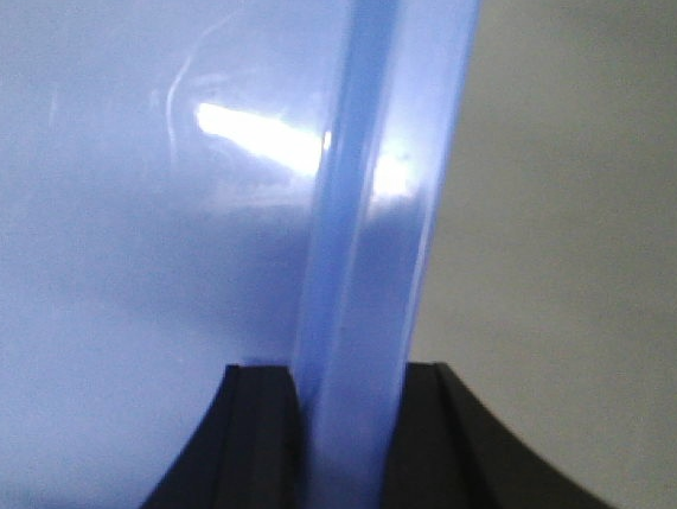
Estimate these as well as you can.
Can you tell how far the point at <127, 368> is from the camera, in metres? About 0.15 m
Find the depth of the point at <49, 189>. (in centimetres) About 14 cm
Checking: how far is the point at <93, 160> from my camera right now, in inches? About 5 in
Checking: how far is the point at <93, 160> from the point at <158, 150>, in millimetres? About 16 mm
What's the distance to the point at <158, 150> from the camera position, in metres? About 0.14 m
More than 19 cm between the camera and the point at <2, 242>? No
